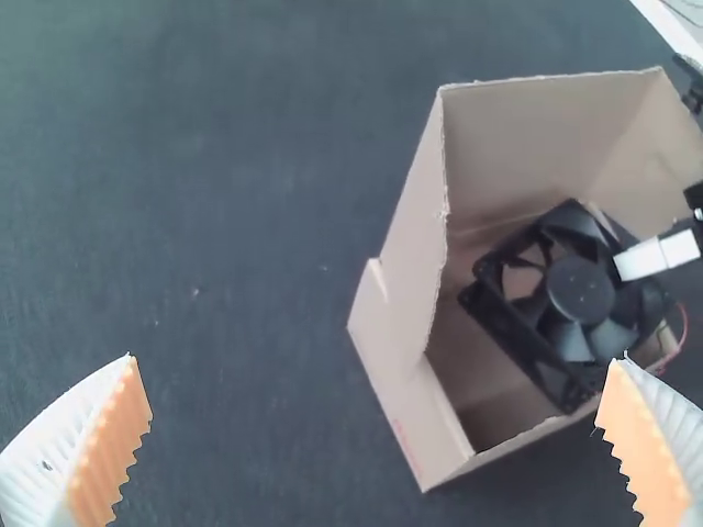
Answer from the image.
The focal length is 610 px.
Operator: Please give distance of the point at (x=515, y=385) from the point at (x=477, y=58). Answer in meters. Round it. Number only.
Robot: 0.37
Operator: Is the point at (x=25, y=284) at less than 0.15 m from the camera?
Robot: No
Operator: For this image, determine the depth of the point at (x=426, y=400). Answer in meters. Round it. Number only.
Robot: 0.33
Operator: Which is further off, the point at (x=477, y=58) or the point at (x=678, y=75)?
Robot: point at (x=678, y=75)
